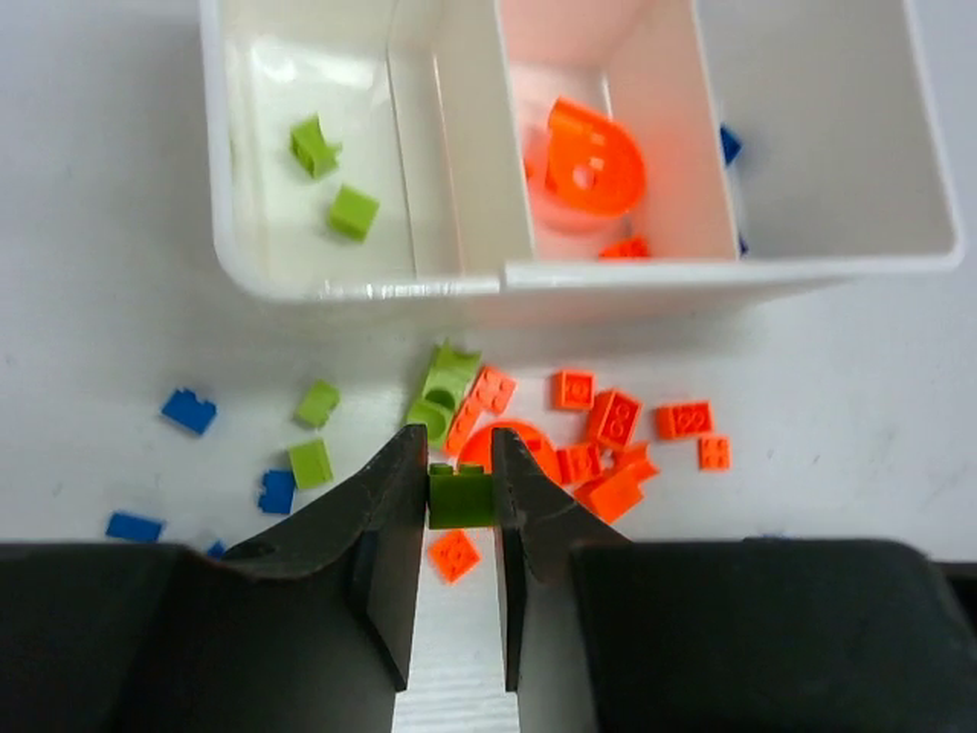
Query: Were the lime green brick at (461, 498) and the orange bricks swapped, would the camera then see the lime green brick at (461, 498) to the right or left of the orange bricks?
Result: Right
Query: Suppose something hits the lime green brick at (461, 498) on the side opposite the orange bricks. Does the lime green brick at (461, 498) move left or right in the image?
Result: Right
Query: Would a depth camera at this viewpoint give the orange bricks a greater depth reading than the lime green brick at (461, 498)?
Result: Yes
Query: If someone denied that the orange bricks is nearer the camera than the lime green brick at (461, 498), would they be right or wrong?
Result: Right
